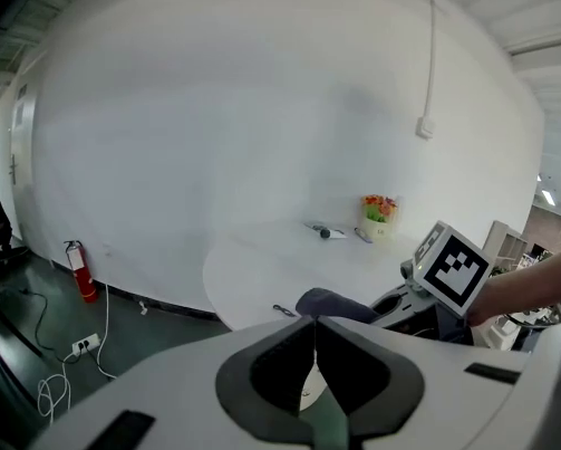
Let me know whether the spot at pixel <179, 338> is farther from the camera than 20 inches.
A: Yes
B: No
A: Yes
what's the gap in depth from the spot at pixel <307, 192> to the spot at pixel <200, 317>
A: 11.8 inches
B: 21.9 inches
A: 11.8 inches
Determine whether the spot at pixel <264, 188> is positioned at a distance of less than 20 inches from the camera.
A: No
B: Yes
A: No
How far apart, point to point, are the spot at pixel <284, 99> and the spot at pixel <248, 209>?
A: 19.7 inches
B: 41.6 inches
A: 19.7 inches
